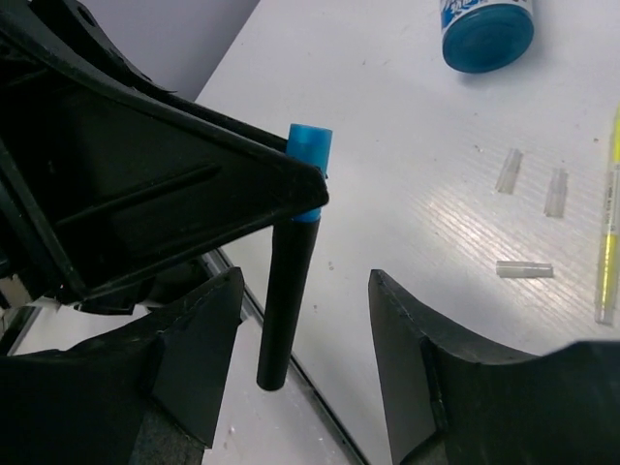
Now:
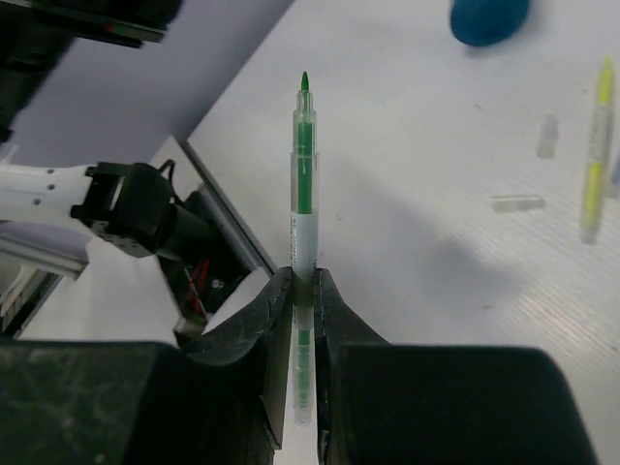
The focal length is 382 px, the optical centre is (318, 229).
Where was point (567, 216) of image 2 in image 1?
[580, 291]
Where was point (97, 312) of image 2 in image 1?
hidden
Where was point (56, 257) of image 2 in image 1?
hidden
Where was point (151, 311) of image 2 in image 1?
hidden
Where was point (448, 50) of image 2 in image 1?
[439, 73]
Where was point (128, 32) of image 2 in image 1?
hidden
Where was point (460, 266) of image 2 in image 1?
hidden
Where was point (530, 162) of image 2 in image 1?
[537, 221]
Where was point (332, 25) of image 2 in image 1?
[308, 29]
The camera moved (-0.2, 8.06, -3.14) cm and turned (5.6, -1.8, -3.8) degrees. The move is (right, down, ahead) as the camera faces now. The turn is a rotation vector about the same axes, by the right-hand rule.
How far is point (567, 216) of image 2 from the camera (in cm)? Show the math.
Same point in image 1: (580, 291)
Lens distortion: small
With the camera's turn undone = (580, 291) rotated by (-5.6, 1.8, 3.8) degrees = (598, 351)
Parallax in y = 351 - 216 = 135 px
Pixels from centre = 351 - 229 = 122 px
Depth = (focal length · move down - pixels from centre · move ahead) / parallax = (382 · 8.06 - 122 · (-3.14)) / 135 = (3078.92 - (-383.08)) / 135 = 3462 / 135 = 25.6 cm
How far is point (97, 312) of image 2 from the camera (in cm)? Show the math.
Same point in image 1: hidden, so can't triangulate
Estimated depth ≈ 59.5 cm
